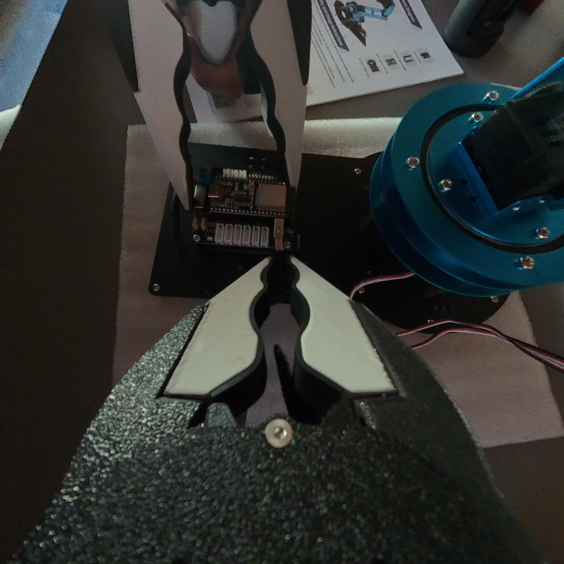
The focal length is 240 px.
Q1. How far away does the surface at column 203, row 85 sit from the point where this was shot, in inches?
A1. 7.1 in.

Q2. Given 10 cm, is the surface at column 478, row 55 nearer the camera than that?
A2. No.

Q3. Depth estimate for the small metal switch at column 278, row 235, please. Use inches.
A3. 5.9 in.

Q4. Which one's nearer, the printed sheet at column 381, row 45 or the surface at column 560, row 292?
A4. The surface at column 560, row 292.

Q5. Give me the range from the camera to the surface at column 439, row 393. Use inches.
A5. 2.5 in.

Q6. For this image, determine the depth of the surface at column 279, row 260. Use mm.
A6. 172 mm.

